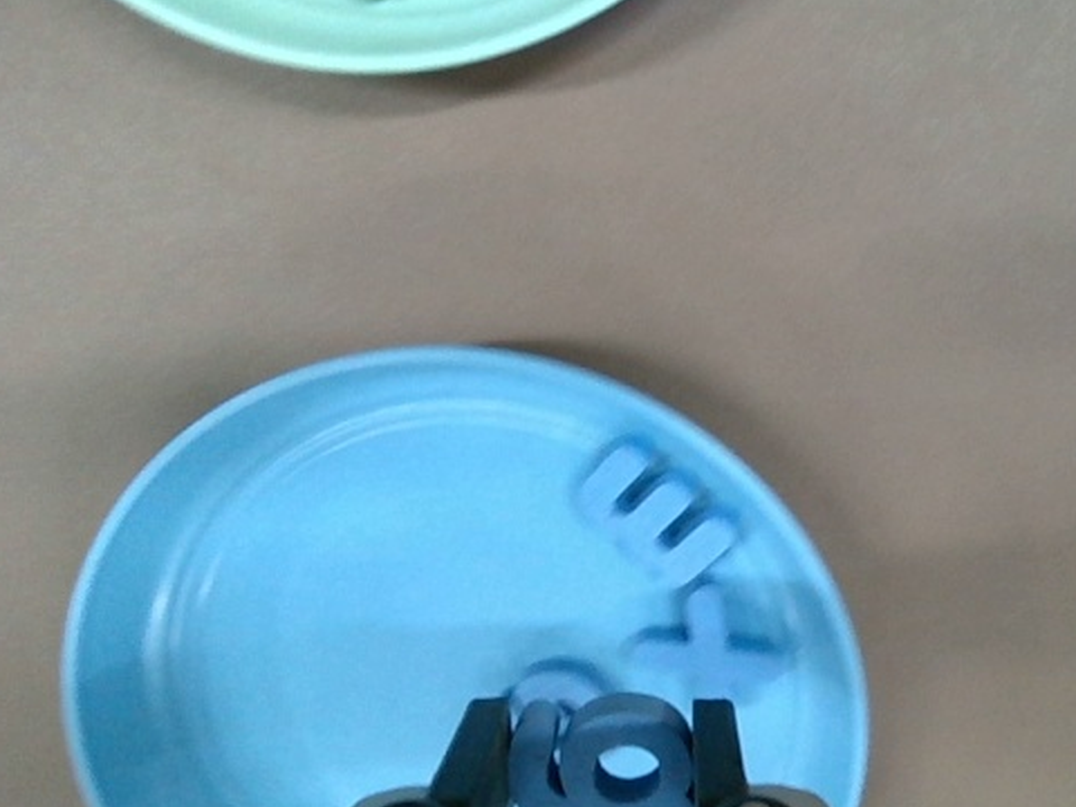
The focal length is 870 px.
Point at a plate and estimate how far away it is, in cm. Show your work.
Location: (391, 539)
Opposite edges: (68, 622), (829, 579)
Size in the image = √((829 − 68)² + (622 − 579)²) = 762 px
True size ≈ 18.1 cm
Distance = focal length × true size ÷ size in the image = 870 × 18.1 ÷ 762 = 20.7 cm
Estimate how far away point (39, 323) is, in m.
0.217
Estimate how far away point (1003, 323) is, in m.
0.211
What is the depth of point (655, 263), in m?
0.210
